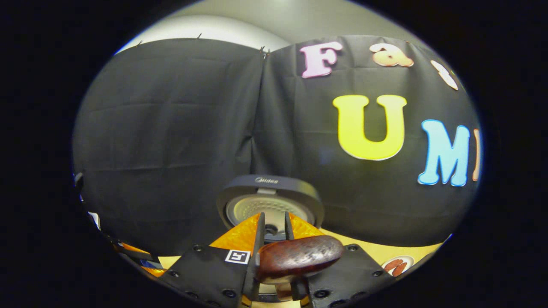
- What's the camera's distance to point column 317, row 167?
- Approx. 24.4 inches
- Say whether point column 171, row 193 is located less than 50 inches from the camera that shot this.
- Yes
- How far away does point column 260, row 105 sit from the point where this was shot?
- Approx. 35.5 inches
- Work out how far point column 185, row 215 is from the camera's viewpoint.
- Approx. 27.4 inches
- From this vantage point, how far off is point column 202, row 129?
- Approx. 29.0 inches
